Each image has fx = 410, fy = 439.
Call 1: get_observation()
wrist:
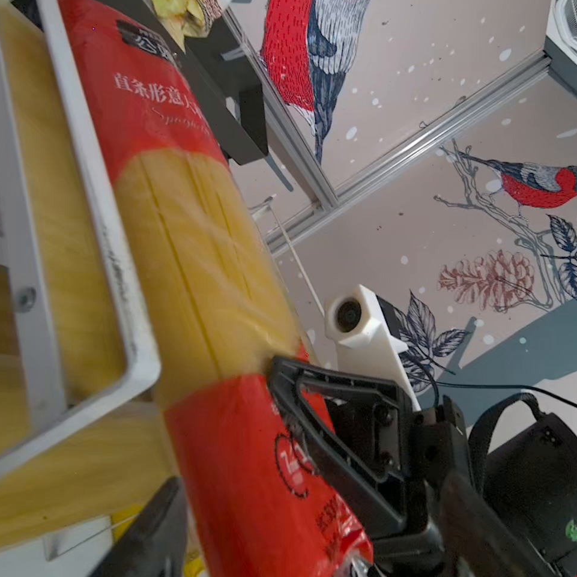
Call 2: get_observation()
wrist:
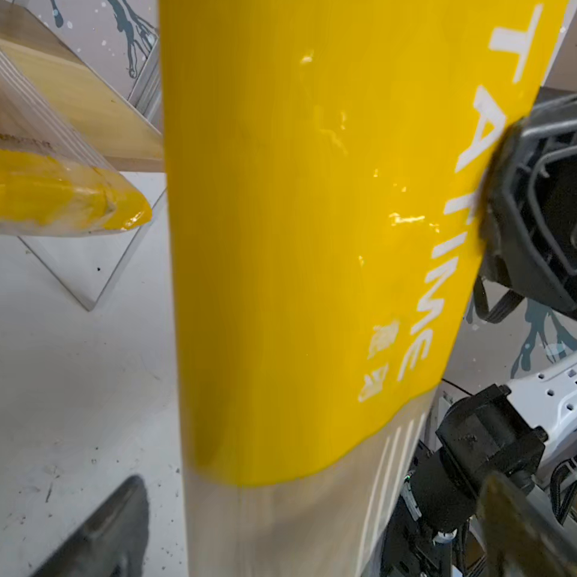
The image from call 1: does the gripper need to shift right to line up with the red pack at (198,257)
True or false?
False

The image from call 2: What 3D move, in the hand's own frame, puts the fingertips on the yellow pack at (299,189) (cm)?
0.1 cm left; 6.9 cm up; 0.3 cm back

